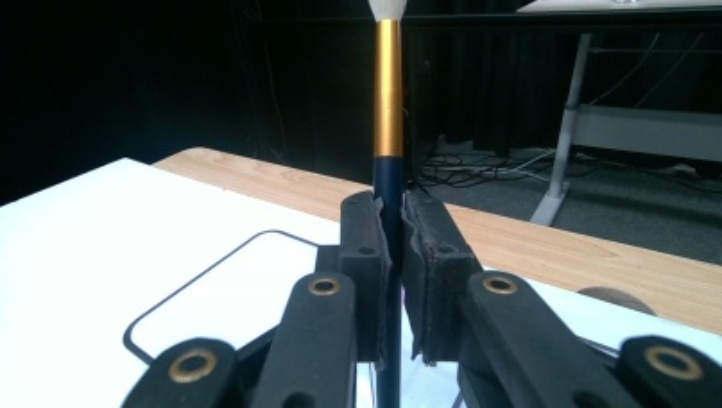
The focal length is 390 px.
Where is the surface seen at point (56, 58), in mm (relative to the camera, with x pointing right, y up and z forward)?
(-764, 366, 955)

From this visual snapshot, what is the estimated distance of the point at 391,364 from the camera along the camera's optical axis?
0.095 metres

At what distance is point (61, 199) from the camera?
1.363 feet

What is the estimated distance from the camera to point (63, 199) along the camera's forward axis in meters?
0.415

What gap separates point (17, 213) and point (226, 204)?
0.224m

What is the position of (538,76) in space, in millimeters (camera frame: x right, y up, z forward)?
(820, 593, 1797)

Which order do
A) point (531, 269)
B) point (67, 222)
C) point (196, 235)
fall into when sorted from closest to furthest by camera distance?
point (531, 269) → point (196, 235) → point (67, 222)

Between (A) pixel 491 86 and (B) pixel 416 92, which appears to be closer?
(B) pixel 416 92

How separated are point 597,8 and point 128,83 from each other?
48.59 inches

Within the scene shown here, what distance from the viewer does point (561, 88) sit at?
1772mm

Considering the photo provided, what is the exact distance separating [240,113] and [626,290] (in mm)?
1344

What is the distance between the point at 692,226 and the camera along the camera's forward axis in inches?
56.24

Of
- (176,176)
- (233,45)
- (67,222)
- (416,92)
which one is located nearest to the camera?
(67,222)

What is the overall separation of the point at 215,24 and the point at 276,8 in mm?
240

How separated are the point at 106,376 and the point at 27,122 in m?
1.028

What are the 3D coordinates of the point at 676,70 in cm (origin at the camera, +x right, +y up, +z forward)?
(114.0, 48.3, 140.8)

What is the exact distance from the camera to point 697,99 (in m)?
1.425

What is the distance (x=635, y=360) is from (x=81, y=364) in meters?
0.278

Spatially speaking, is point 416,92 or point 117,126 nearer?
point 117,126

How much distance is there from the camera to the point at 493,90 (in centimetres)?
190.1

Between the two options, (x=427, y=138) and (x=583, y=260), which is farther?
(x=427, y=138)

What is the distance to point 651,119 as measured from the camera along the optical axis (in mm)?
1324

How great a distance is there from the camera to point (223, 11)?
3.976 ft
